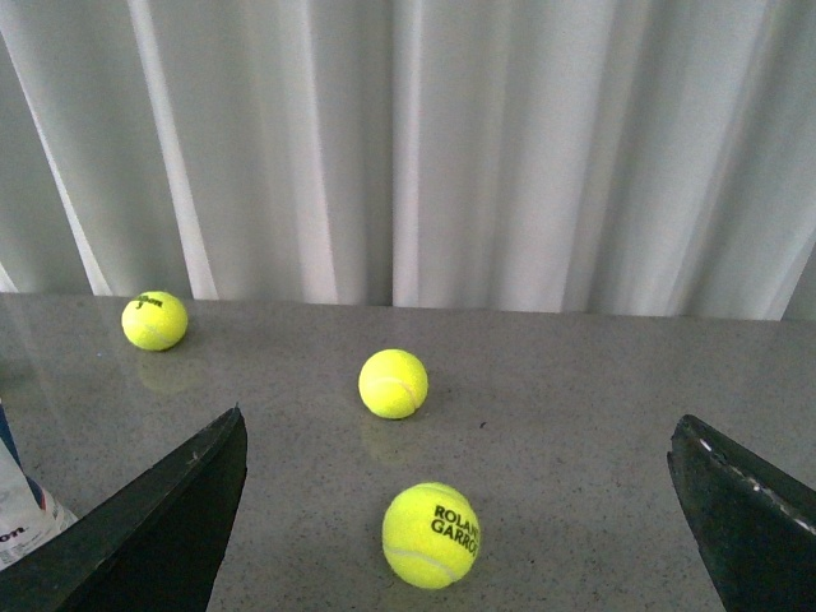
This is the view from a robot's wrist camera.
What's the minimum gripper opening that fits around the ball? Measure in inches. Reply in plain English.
The ball is approximately 2.6 inches in width.
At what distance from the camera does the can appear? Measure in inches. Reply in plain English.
The depth of the can is 11.7 inches.
